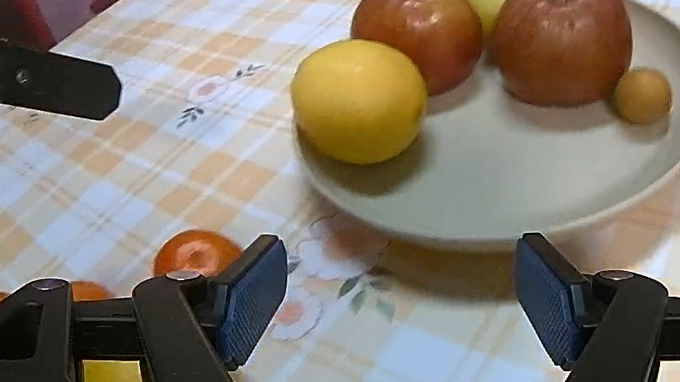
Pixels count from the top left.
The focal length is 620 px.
To end up at the yellow fruit at [357, 95], should the beige plate at [491, 171] be nudged left or right?
left

In the photo, compared with the yellow fruit at [357, 95], is the beige plate at [491, 171] down or up?
down

Is the yellow fruit at [357, 95] too wide for the robot's fingers, which open to 25 millimetres? Answer yes or no.
yes

